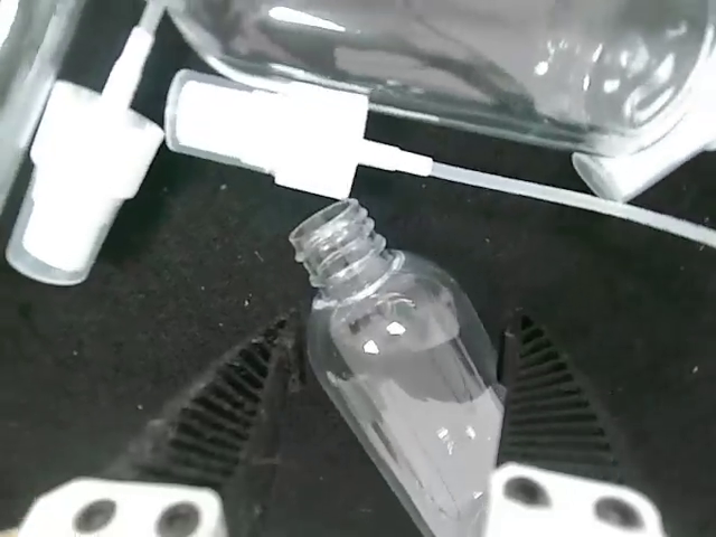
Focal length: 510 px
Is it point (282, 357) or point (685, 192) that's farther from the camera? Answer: Point (685, 192)
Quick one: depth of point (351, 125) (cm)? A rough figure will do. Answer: 11 centimetres
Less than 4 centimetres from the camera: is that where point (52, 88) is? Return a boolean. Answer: False
